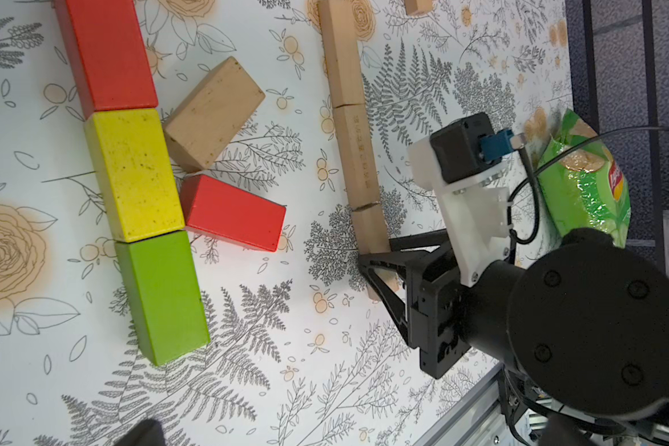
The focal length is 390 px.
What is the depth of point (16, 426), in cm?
18.1
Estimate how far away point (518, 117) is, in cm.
51.7
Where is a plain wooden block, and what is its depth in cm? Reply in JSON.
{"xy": [224, 99], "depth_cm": 21.9}
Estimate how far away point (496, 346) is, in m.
0.238
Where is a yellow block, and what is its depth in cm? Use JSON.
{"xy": [125, 140], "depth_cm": 18.6}
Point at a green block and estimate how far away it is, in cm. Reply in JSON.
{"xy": [156, 261], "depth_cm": 19.4}
